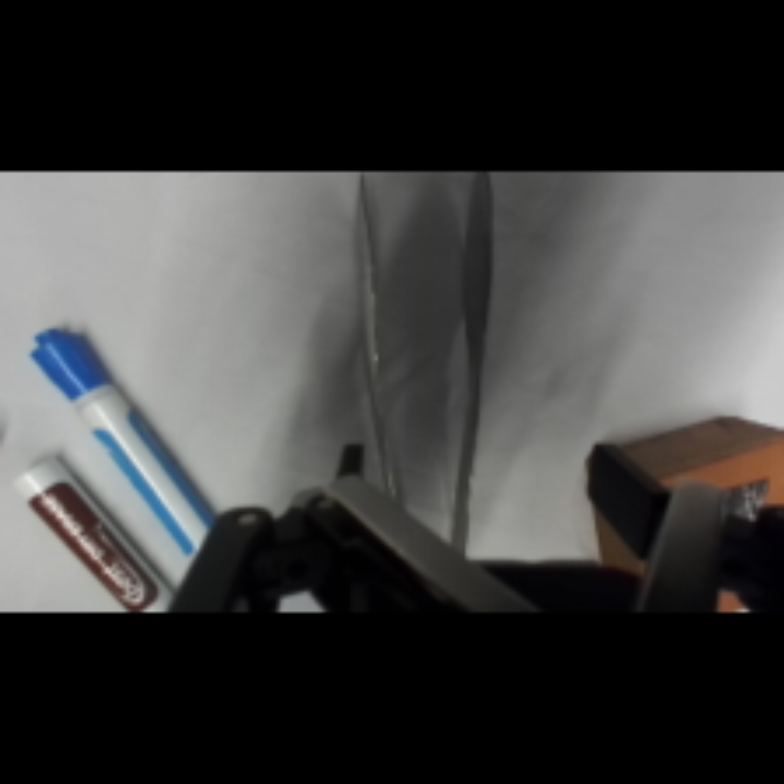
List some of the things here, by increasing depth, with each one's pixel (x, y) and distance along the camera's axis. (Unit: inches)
1. blue and white marker: [71, 362]; 7.0 in
2. brown glue stick: [50, 488]; 7.3 in
3. orange cardboard box: [747, 460]; 8.0 in
4. silver metal knife: [477, 267]; 8.3 in

